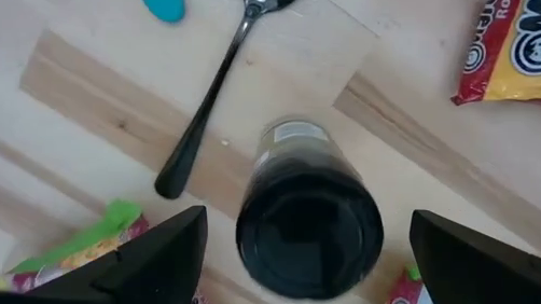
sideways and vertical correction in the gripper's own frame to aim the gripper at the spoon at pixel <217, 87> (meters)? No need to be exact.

left by 0.04m, then up by 0.03m

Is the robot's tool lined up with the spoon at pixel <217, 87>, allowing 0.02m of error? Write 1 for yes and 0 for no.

0

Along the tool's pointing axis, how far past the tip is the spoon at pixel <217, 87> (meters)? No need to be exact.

about 0.10m

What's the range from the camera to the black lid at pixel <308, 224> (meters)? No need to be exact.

about 0.10m

